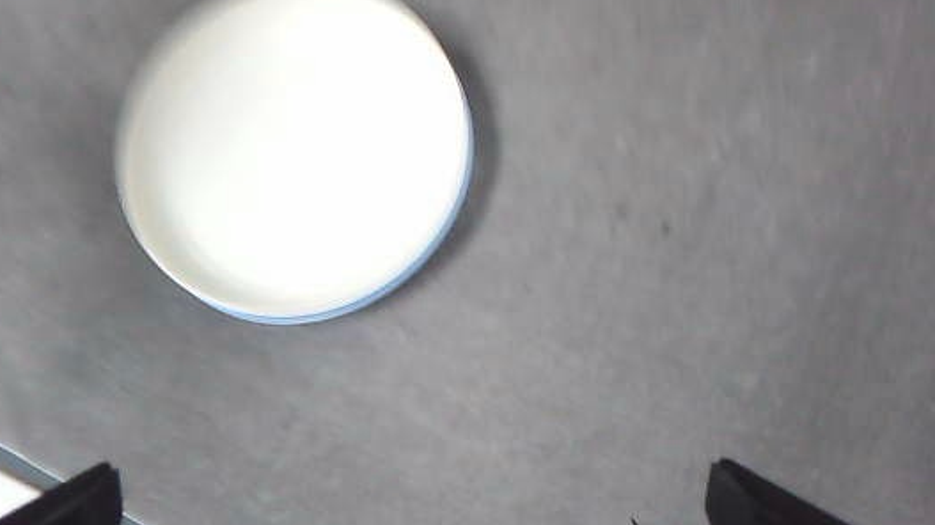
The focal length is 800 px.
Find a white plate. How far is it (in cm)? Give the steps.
Position in the image: (293, 139)
Opposite edges: (168, 276), (422, 21)
Apparent span = √((422 - 168)² + (276 - 21)²) = 360 px
True span ≈ 20.8 cm
Depth = focal length · true span / apparent span = 800 · 20.8 / 360 = 46.2 cm
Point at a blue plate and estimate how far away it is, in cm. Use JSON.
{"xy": [417, 265], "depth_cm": 43.0}
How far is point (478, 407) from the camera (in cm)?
41.6
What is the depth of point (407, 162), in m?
0.458
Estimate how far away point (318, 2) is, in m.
0.499
